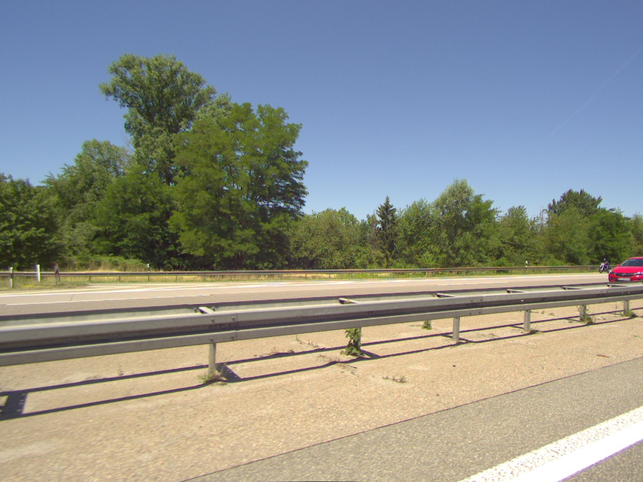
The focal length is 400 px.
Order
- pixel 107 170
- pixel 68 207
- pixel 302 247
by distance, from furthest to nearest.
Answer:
pixel 302 247 > pixel 107 170 > pixel 68 207

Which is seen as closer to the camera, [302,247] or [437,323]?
[437,323]

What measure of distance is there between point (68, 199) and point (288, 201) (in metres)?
32.8

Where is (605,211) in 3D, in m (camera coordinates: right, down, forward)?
(41.51, -4.06, 57.77)

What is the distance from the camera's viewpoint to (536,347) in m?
5.92

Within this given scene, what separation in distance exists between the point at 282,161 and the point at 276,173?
713 centimetres

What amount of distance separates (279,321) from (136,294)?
36.5ft

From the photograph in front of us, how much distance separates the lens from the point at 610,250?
186 ft

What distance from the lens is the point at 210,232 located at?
37.3 m

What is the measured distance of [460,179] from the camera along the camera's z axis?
42.1 meters

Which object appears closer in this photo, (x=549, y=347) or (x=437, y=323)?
(x=549, y=347)

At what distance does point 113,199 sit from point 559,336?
181ft

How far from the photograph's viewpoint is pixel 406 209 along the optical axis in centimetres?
4137

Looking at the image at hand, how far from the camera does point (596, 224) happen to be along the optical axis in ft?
185

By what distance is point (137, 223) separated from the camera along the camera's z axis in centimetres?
5287

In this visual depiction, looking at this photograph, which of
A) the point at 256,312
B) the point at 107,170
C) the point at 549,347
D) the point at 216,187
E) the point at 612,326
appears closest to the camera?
the point at 256,312

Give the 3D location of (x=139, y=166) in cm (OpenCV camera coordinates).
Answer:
(-2474, -973, 5384)

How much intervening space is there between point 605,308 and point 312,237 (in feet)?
206

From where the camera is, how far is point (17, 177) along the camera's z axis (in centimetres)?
3383

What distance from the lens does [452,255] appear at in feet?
143

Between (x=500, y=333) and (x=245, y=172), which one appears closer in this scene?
(x=500, y=333)

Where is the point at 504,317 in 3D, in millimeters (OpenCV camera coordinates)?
(4002, 1612, 8610)

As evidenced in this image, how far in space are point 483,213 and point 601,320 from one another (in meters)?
39.4
